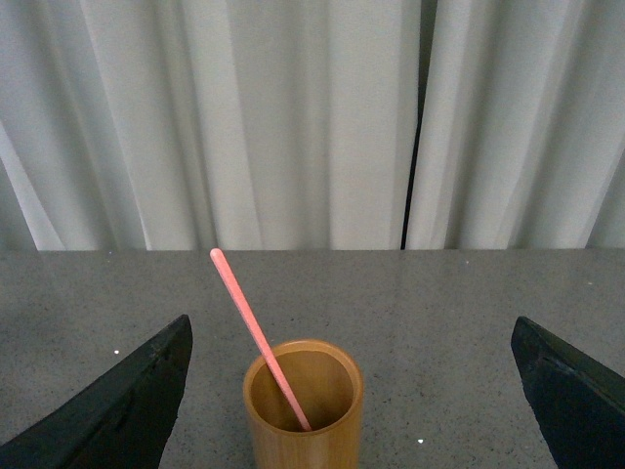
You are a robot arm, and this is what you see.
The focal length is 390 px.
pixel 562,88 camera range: 22.4 in
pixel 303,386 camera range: 12.3 in
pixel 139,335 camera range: 19.5 in
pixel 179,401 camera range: 3.6 in
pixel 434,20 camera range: 20.1 in
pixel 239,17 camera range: 19.0 in
